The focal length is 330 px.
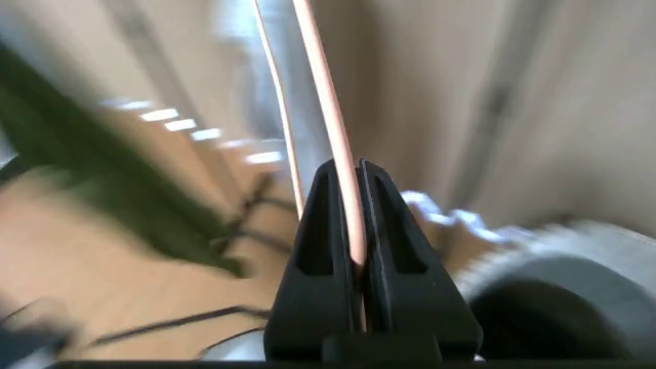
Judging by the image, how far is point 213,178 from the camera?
1.404 metres

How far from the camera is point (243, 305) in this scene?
3.709 feet

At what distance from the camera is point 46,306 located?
1.232 m

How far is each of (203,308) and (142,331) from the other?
222 millimetres

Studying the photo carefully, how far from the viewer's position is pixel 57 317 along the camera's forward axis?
1206 mm

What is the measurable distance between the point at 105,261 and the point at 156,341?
1.359 feet

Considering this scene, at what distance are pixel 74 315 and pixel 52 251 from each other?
323mm

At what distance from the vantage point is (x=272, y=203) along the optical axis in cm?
131.6

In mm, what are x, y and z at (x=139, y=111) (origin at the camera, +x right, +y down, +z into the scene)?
(-786, -313, 1392)

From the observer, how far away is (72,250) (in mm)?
1336

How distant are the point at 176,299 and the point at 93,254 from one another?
0.443 m

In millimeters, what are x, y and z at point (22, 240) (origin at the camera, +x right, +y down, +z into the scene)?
(-1297, 235, 1399)

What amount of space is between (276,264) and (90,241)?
2.630 feet

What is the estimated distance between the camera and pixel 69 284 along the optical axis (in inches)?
49.76

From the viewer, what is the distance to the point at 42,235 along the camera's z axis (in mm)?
1395

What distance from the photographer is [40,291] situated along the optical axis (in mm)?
1267

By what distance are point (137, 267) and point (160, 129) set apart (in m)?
0.654

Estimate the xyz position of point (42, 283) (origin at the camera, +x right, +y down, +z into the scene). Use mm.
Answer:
(-1110, 385, 1284)
